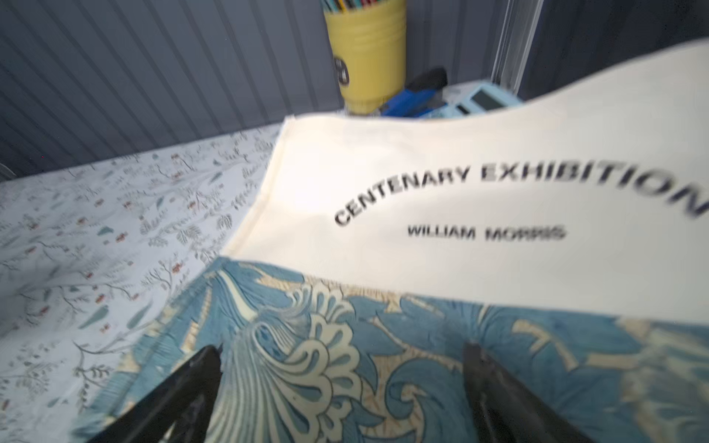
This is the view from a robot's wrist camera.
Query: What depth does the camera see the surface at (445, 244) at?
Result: The camera is separated from the surface at (445, 244) by 157 mm.
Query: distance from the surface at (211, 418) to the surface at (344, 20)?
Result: The distance separating the surface at (211, 418) and the surface at (344, 20) is roughly 400 mm.
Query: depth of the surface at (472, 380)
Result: The surface at (472, 380) lies at roughly 90 mm from the camera.
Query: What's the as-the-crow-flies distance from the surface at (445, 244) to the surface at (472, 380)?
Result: The straight-line distance between the surface at (445, 244) and the surface at (472, 380) is 79 mm.
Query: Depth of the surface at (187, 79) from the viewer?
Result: The surface at (187, 79) appears at a camera distance of 495 mm.
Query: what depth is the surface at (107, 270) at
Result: Looking through the camera, the surface at (107, 270) is about 335 mm away.
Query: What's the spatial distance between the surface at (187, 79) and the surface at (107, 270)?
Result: distance from the surface at (187, 79) to the surface at (107, 270) is roughly 361 mm
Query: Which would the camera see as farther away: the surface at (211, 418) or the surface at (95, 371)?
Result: Out of the surface at (211, 418) and the surface at (95, 371), the one further from the camera is the surface at (95, 371).
